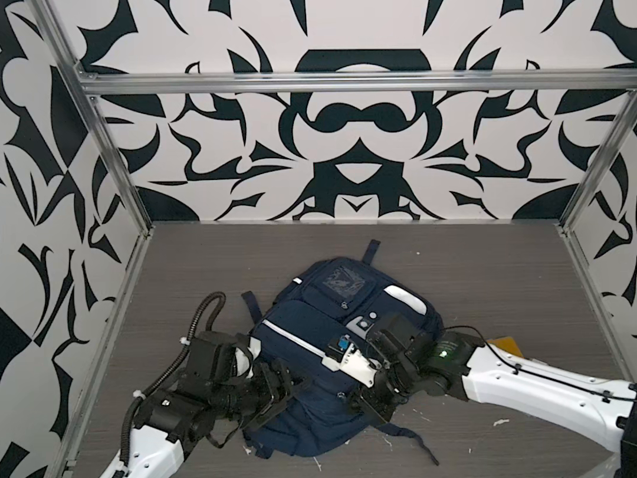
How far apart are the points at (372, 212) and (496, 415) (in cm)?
62.7
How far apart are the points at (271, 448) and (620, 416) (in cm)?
60.0
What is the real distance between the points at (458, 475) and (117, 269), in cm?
94.8
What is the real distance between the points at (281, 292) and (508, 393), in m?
0.620
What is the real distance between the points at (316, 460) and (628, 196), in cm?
91.8
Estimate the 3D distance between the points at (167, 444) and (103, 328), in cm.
68.2
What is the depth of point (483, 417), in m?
0.892
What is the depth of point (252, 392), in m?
0.702
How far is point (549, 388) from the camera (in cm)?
50.4
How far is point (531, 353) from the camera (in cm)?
97.6
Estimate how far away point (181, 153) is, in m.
1.115
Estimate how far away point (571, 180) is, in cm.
119.4
